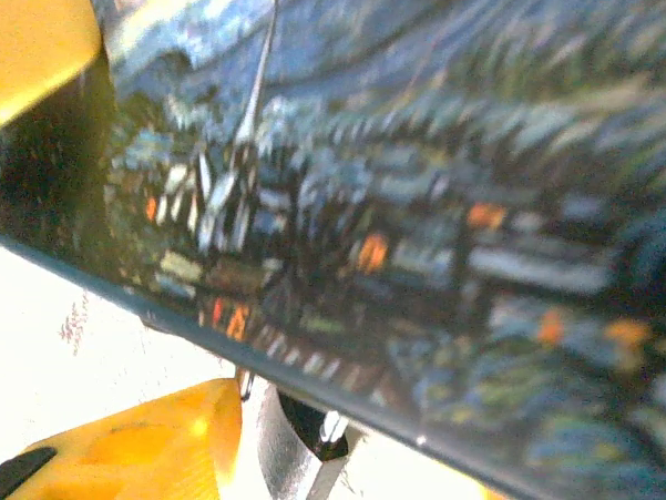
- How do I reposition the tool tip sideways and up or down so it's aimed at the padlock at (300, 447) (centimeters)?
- left 0.7 cm, down 1.3 cm
